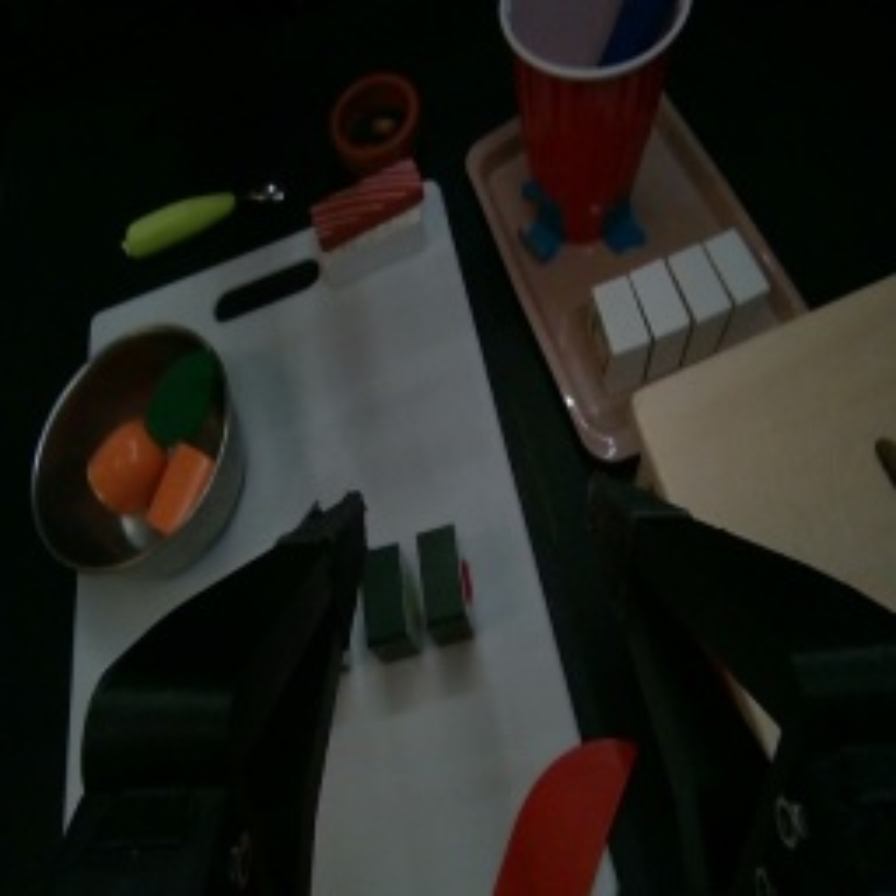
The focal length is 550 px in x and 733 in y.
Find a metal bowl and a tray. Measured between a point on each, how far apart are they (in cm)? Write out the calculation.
Metal bowl: pixel (120, 379), depth ≈ 35.3 cm
Tray: pixel (680, 197), depth ≈ 39.2 cm
Offset in the image plane ≈ 39.3 cm
Depth offset = 39.2 − 35.3 = 3.9 cm
Straight-line distance = √(offset in the image plane² + depth offset²) = √(39.3² + 3.9²) = 39.5 cm
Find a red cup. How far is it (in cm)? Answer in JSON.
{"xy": [586, 127], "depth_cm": 30.6}
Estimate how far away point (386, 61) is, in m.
0.510
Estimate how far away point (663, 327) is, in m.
0.313
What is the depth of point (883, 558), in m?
0.178
